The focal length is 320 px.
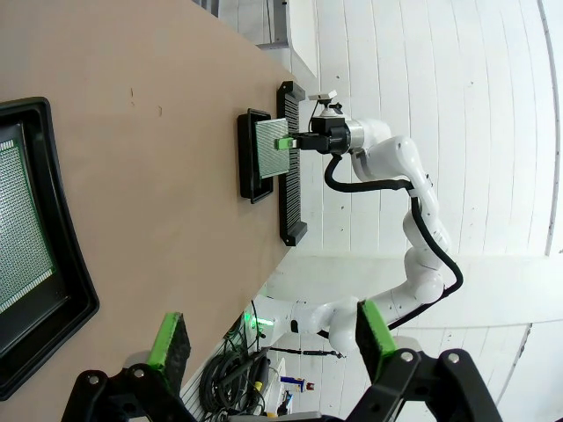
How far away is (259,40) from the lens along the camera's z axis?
2051 millimetres

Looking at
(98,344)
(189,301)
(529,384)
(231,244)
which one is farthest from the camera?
(529,384)

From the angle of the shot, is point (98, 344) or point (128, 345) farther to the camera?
point (128, 345)

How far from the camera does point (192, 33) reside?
41.3 centimetres

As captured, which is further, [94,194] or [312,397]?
[312,397]

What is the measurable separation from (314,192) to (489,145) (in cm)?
124.6

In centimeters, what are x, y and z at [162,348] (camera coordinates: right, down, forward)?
(-4.4, 4.9, 10.5)

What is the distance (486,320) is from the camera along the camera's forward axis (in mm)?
1891

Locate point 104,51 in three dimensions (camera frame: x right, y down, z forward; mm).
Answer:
(-180, -167, 260)

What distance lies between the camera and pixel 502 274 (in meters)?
1.826

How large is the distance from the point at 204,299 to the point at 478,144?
1.997 metres

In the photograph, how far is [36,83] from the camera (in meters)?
0.191

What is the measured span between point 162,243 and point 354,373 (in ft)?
7.864

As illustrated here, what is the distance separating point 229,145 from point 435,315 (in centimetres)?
206.2

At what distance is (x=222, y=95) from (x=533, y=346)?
2834 millimetres

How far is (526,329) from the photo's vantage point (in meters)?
1.837

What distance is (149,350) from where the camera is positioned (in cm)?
35.3

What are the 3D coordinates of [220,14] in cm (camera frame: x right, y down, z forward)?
(-46.0, -153.5, 207.7)

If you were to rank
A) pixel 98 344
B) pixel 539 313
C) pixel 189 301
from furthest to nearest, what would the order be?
pixel 539 313
pixel 189 301
pixel 98 344

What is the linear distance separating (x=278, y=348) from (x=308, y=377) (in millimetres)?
407

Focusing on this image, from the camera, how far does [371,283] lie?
6.793 ft

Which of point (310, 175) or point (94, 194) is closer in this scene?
point (94, 194)

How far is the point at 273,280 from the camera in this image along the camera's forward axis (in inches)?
89.77
